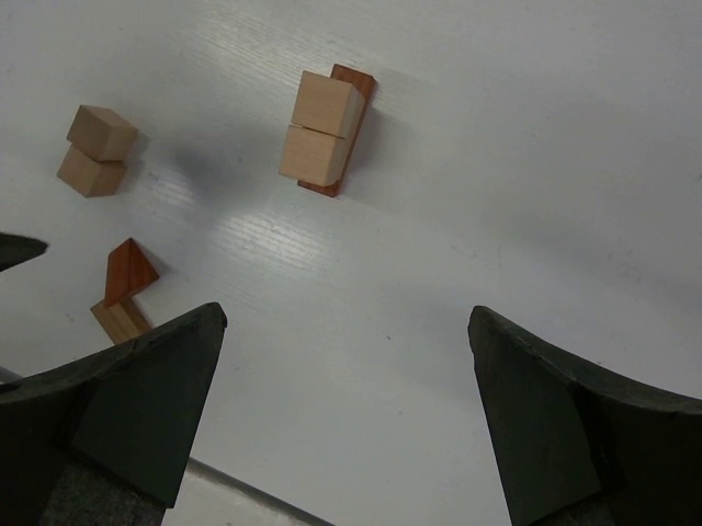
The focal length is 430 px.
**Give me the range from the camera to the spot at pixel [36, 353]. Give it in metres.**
0.406

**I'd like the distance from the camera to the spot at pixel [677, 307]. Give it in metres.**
0.314

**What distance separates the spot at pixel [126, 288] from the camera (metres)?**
0.341

